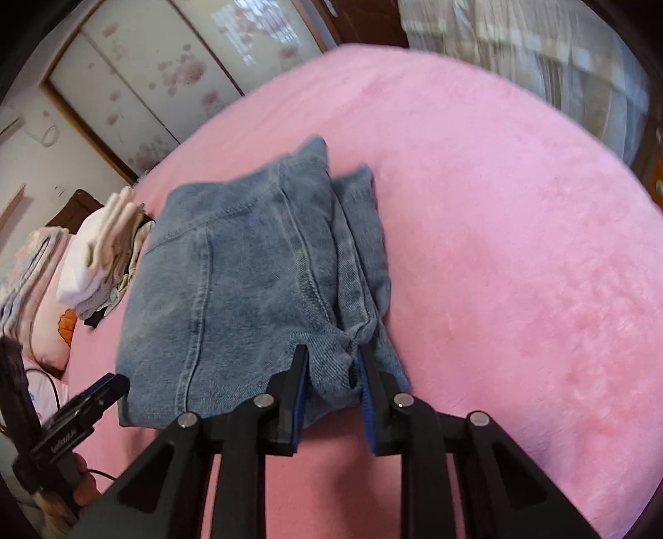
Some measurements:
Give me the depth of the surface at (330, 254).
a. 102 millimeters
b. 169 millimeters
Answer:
b. 169 millimeters
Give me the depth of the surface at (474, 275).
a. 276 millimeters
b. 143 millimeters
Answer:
b. 143 millimeters
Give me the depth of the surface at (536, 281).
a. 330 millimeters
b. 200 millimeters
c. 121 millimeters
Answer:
c. 121 millimeters
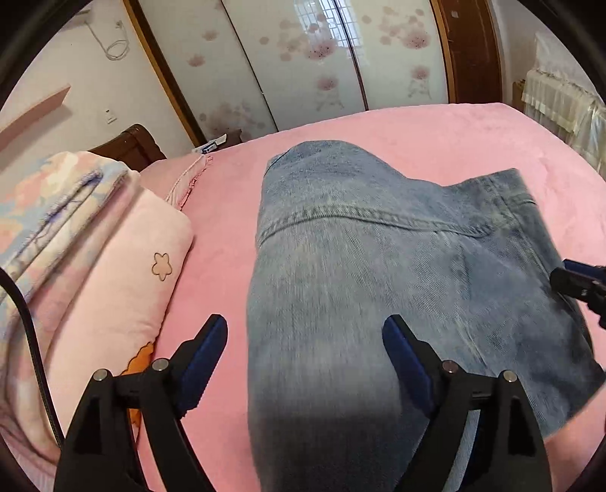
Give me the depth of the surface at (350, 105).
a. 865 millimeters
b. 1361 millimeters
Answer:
b. 1361 millimeters
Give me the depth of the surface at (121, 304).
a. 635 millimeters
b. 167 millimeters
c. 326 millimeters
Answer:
c. 326 millimeters
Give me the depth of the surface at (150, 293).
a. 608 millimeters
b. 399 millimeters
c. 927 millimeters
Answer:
b. 399 millimeters
